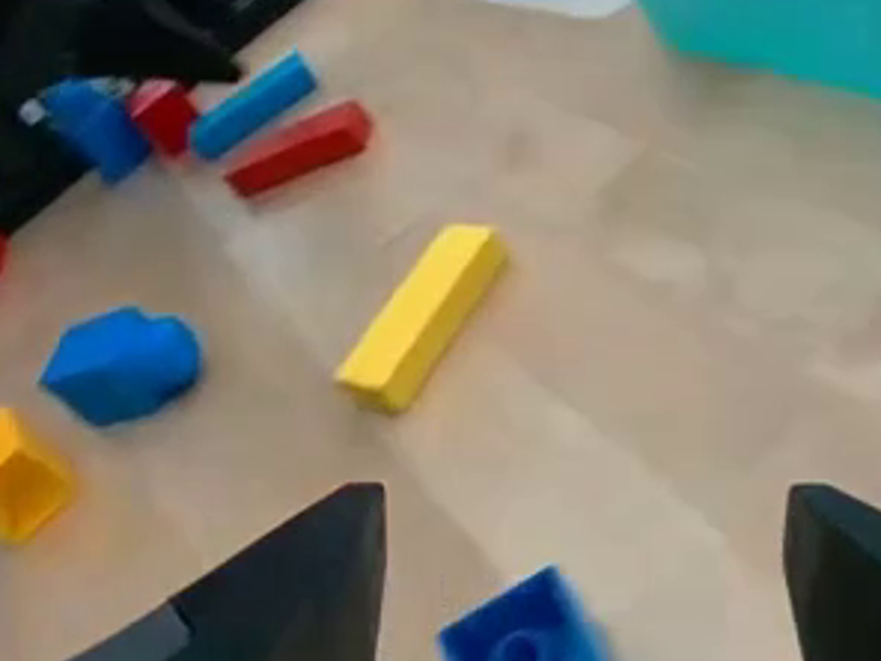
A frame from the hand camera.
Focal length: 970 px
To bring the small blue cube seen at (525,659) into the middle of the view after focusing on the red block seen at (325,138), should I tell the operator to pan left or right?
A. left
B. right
B. right
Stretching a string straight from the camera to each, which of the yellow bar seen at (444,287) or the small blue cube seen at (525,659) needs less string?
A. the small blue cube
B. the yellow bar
A. the small blue cube
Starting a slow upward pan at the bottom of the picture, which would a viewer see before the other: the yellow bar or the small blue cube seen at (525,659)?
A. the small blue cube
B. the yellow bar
A. the small blue cube
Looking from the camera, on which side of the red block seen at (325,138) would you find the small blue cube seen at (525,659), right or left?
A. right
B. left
A. right
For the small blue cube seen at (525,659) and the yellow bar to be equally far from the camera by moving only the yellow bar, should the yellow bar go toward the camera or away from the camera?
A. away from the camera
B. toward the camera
B. toward the camera
